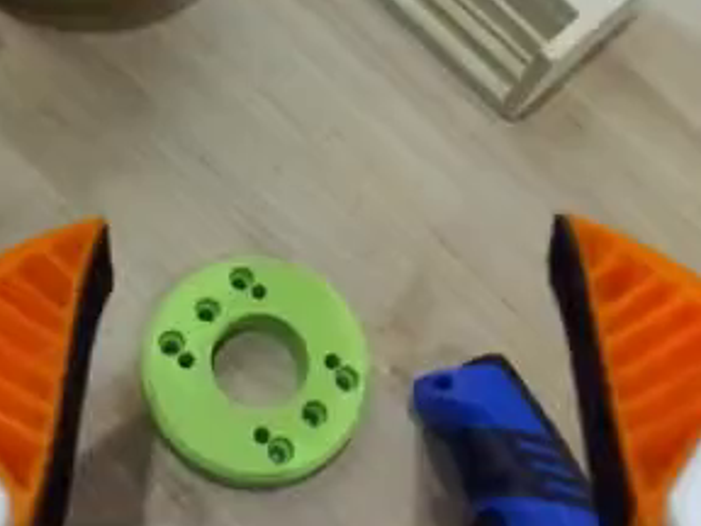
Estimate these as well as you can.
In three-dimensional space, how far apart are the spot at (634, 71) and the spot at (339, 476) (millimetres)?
272 mm
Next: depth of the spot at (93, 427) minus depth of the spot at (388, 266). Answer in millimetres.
-57 mm
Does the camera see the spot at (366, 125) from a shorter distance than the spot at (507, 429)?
no
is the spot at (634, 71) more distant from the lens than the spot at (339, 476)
yes
